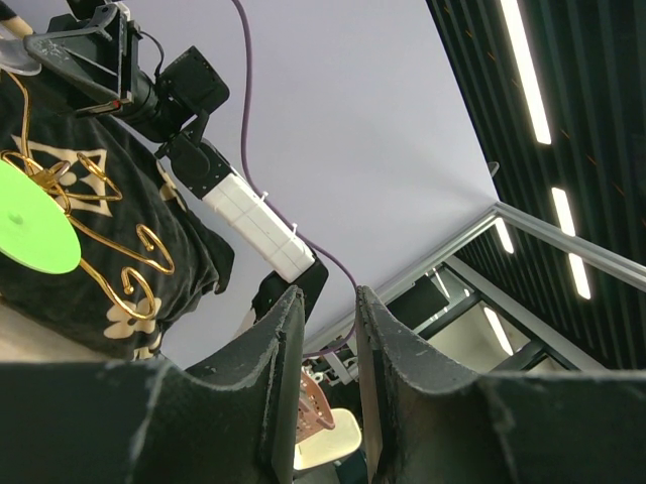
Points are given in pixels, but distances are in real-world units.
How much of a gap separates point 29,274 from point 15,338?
0.373 ft

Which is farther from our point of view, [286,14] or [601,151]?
[601,151]

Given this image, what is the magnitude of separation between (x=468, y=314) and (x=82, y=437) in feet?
16.548

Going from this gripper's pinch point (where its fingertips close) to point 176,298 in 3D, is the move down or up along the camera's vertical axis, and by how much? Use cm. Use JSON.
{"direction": "down", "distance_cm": 8.5}

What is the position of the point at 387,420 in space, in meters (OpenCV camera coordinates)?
(0.009, 0.028, 0.060)

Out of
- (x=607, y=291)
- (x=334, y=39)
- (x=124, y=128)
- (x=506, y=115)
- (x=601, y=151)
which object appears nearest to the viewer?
(x=124, y=128)

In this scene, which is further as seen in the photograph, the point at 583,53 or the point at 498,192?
the point at 498,192

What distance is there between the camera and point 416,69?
0.841 m

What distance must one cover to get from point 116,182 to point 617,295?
347.0 cm

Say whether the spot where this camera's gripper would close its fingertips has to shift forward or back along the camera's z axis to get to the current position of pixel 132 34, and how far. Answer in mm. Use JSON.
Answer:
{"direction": "forward", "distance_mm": 243}

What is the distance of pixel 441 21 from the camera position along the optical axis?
2.711 metres

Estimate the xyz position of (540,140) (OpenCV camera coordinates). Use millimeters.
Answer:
(1373, -660, 2529)

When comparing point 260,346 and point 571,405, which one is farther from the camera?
point 260,346

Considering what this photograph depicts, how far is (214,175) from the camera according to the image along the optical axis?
0.490 m

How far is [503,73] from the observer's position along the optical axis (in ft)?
8.151

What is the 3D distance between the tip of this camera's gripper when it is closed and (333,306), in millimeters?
905

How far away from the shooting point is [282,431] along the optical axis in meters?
0.076

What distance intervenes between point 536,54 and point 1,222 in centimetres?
258.1

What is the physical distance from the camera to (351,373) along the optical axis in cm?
117.0

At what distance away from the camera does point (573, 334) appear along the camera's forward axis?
12.857 feet

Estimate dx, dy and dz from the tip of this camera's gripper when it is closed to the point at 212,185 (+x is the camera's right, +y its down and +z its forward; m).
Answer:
(-0.146, -0.092, 0.346)

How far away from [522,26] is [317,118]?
6.228 ft

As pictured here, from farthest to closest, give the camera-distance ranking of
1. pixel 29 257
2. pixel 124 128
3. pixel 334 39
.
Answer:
pixel 334 39 > pixel 124 128 > pixel 29 257

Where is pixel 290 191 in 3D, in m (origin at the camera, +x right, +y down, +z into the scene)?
(-0.083, -0.113, 0.868)

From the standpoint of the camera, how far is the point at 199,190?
1.612 ft

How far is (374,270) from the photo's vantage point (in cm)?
103.6

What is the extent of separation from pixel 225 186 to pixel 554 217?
309.6 centimetres
